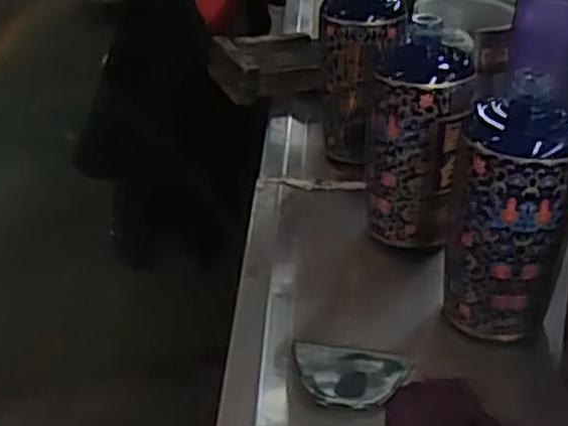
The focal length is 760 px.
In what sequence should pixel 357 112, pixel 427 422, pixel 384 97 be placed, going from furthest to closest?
pixel 357 112
pixel 384 97
pixel 427 422

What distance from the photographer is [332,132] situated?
780 mm

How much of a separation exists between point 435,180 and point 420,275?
9.3 centimetres

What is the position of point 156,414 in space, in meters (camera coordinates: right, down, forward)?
(-0.215, 0.342, 1.297)

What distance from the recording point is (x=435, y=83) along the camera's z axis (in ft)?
1.845

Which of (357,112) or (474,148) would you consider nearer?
(474,148)

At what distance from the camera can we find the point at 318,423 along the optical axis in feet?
1.581

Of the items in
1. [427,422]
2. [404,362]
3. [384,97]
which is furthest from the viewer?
[384,97]

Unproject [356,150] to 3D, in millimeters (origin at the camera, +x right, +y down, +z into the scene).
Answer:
(73, -63, 767)

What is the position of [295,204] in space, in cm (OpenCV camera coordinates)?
(1.1, -0.8, 71.8)

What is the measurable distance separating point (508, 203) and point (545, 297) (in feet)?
0.254

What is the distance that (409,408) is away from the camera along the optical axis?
1.568 ft

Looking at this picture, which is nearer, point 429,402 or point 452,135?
point 429,402

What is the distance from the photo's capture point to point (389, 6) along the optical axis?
2.347 feet

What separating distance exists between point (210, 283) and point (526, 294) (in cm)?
100.1

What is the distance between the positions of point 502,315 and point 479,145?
0.407 feet

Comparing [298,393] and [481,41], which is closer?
[298,393]

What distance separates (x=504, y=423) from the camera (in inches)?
17.83

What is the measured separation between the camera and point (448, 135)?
585 millimetres

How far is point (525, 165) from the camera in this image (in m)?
0.464

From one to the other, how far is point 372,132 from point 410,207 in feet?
0.228

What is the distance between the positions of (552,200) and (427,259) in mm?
176

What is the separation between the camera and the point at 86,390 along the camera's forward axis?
140.2 cm
